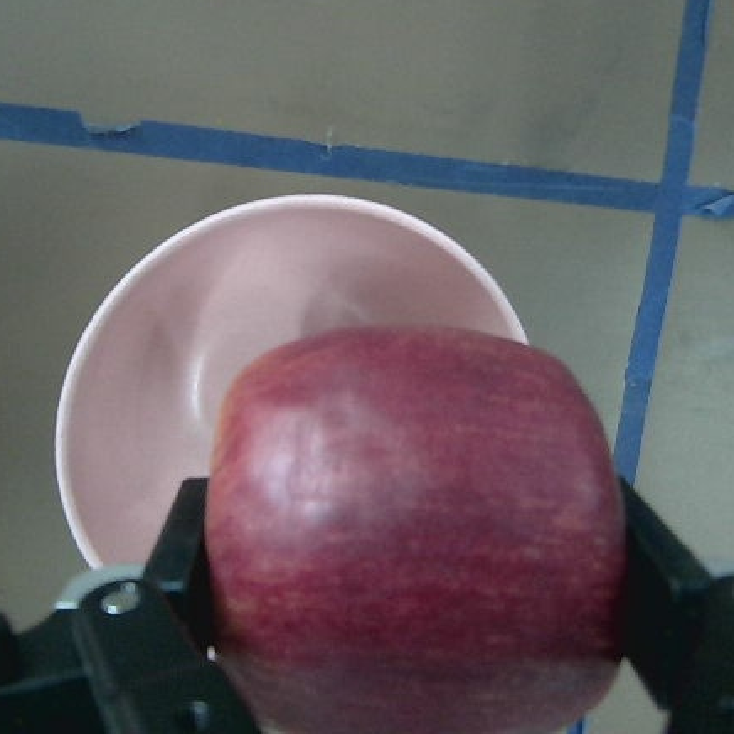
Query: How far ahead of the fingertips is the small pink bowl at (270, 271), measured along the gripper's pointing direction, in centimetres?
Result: Around 8.3 centimetres forward.
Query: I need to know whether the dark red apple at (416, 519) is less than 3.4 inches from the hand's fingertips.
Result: Yes.
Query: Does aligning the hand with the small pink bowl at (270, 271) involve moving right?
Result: No.
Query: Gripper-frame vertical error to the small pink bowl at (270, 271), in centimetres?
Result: Move 3.9 centimetres up.
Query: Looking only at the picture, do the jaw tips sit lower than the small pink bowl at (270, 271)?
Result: Yes.
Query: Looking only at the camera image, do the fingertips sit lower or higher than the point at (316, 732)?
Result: The fingertips are higher in the camera image.
